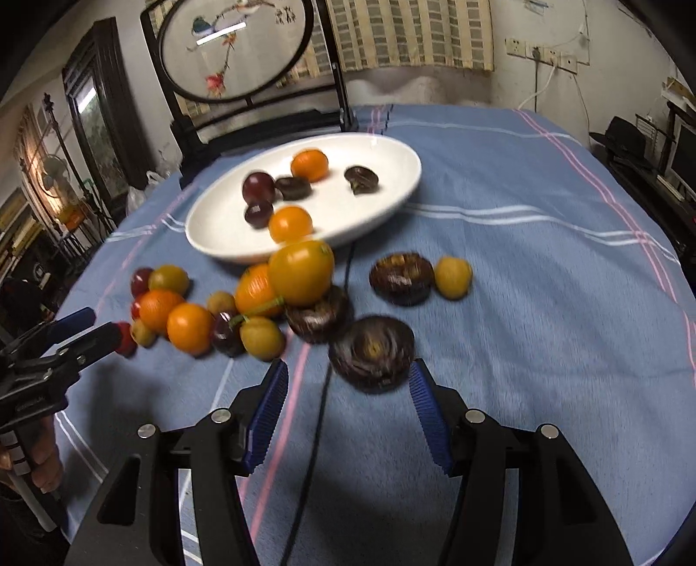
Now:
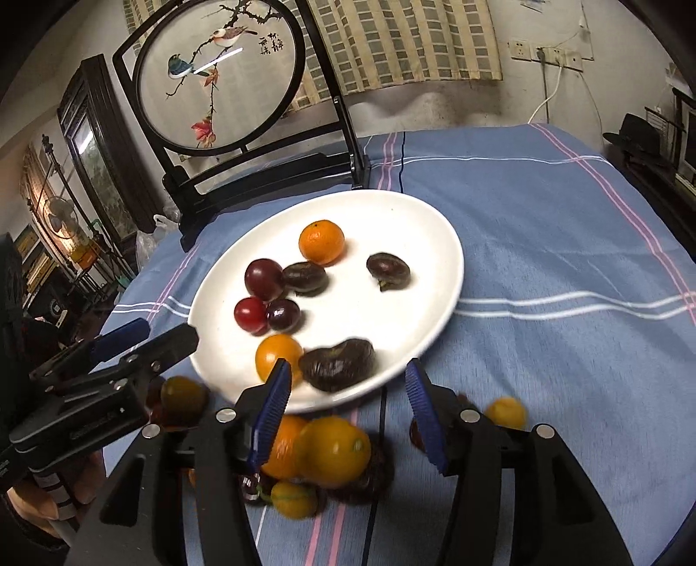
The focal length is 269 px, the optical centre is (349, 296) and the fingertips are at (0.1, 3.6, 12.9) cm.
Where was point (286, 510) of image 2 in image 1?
[251, 341]
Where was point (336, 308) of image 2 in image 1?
[316, 206]
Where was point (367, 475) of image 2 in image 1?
[329, 302]
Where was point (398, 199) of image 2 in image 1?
[376, 140]
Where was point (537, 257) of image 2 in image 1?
[493, 188]
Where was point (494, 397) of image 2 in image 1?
[441, 258]
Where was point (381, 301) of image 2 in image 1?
[353, 200]
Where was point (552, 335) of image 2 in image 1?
[499, 233]
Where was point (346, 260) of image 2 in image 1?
[328, 180]
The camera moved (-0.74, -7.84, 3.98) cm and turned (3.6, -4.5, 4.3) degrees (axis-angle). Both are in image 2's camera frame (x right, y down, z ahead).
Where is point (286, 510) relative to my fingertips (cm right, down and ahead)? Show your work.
Match in image 1: (251, 341)
Lens distortion: too large to triangulate
Depth by eye: about 11.1 cm
Right of the camera: about -3.5 cm
Down from the camera: about 11.9 cm
From the fingertips = (right, down, depth) - fingertips = (-3.5, 11.9, 11.1) - (0.1, 3.6, 12.9) = (-3.6, 8.3, -1.8) cm
Between the fingers? no
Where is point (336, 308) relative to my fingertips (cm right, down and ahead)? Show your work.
Match in image 1: (316, 206)
Lens distortion: small
Corrected for the turn = (316, 206) rotated by (-3.6, 4.5, -4.3) degrees = (332, 227)
Disparity in y = 227 - 308 = -81 px
Pixels from centre = 227 - 296 = -69 px
Depth = (focal length * move down - pixels from centre * move ahead) / disparity = (269 * (-7.84) - (-69) * 3.98) / (-81) = (-2108.96 - (-274.62)) / (-81) = -1834.34 / (-81) = 22.6 cm
Right of the camera = (x - centre x) * depth / focal length = (336 - 349) * 22.6 / 269 = -1.1 cm
Down from the camera = (y - centre y) * depth / focal length = (308 - 296) * 22.6 / 269 = 1.0 cm
From the fingertips = (right, down, depth) - fingertips = (-1.1, 1.0, 22.6) - (0.1, 3.6, 12.9) = (-1.2, -2.6, 9.7) cm
Between the fingers? no
